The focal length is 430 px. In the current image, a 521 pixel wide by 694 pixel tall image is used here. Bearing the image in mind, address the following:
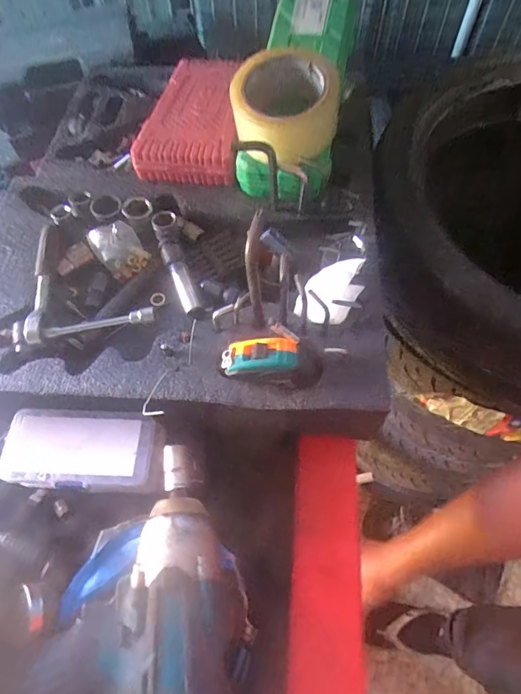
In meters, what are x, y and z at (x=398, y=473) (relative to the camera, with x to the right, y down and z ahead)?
(0.316, 0.291, 0.996)

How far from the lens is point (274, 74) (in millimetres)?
461

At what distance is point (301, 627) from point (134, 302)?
33.4cm

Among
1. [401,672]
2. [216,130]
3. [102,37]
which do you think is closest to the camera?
[216,130]

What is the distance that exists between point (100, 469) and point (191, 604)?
5.42 inches

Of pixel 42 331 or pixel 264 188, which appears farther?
pixel 264 188

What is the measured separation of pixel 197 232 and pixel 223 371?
184 millimetres

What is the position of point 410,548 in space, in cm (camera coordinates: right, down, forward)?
(18.0, 24.2, 52.0)

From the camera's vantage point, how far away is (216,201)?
1.585ft

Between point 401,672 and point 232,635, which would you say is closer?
point 232,635

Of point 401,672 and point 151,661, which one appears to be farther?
point 401,672

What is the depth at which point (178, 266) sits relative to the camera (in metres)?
0.445

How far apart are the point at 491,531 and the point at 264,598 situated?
0.839 ft

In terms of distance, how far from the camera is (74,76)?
0.860 m

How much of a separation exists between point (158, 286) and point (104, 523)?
0.773 feet

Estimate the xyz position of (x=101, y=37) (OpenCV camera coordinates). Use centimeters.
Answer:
(-32.9, -64.0, 89.9)

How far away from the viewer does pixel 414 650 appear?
1.082 m

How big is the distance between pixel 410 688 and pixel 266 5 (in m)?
1.743

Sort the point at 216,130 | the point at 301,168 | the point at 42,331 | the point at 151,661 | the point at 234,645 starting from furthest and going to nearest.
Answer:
the point at 216,130
the point at 301,168
the point at 42,331
the point at 234,645
the point at 151,661

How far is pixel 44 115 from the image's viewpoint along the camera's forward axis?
909 millimetres

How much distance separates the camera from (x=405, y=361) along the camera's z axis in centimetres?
62.5

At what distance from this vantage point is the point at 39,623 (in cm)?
33.1

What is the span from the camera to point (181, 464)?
1.245 feet
